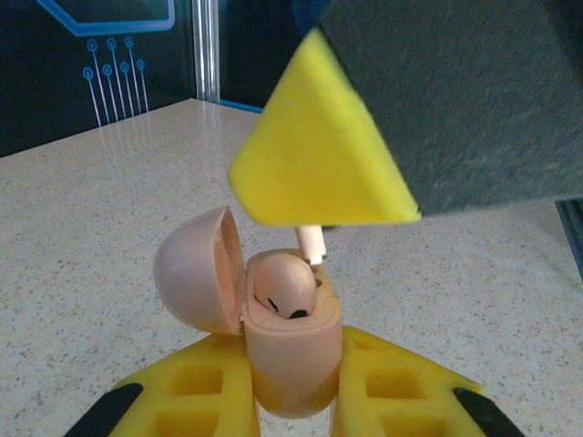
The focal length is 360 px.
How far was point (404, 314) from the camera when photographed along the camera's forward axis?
298 mm

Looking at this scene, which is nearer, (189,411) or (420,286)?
(189,411)

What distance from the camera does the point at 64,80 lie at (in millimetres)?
531

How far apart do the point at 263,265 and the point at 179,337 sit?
0.717 ft

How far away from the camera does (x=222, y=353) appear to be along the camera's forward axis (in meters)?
0.07

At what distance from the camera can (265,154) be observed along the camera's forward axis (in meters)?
0.07

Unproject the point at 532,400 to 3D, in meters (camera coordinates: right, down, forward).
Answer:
(0.165, 0.125, 0.241)

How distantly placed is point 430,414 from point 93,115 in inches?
26.49

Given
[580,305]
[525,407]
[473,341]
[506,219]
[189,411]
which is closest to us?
[189,411]

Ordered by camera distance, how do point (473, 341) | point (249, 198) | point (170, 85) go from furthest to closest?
point (170, 85), point (473, 341), point (249, 198)

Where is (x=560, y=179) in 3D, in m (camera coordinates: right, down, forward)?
(0.041, -0.006, 0.053)

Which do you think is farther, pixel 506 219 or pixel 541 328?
pixel 506 219

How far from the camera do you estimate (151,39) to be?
652mm

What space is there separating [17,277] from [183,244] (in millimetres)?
317

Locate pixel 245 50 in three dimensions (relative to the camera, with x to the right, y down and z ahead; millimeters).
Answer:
(-97, -355, 748)

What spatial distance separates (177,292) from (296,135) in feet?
0.12

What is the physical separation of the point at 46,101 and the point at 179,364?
59.6 cm

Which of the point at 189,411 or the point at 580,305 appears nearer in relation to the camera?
the point at 189,411

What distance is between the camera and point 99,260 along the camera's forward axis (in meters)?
0.32

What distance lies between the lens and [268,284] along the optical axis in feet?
0.23

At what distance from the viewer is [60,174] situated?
0.45 metres

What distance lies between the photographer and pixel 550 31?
0.164ft

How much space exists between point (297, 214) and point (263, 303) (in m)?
0.02
